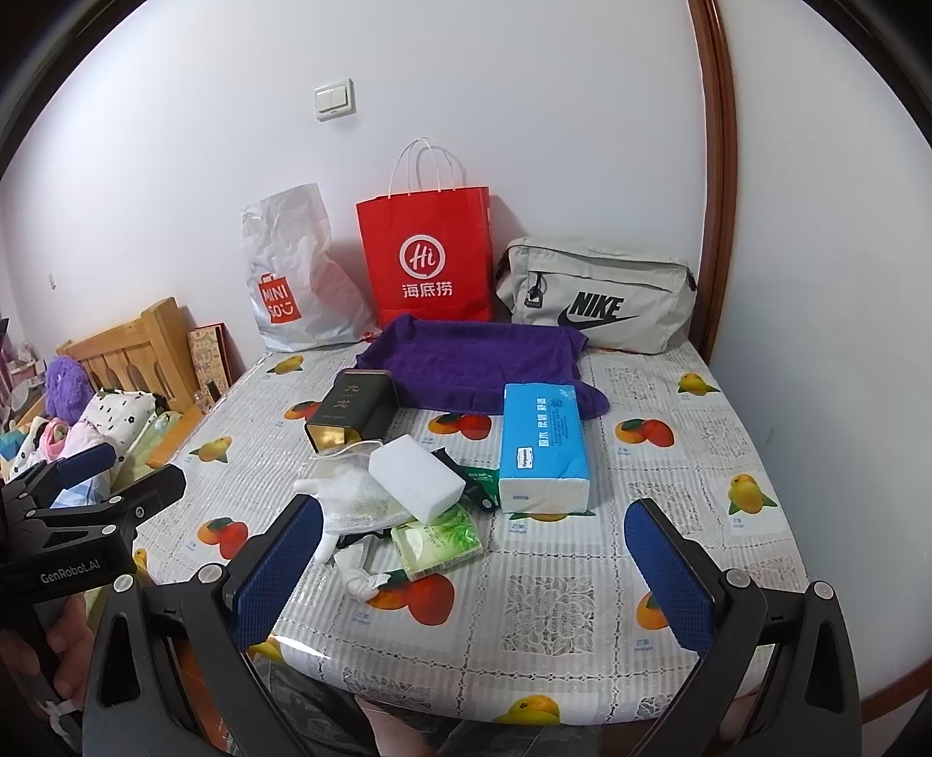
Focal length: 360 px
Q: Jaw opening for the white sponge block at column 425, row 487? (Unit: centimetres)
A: 5.3
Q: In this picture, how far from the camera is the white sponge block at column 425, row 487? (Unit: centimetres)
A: 31.2
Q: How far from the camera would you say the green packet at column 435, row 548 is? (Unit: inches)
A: 11.7
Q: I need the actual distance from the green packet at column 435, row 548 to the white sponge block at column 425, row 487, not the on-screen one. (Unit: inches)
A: 2.2
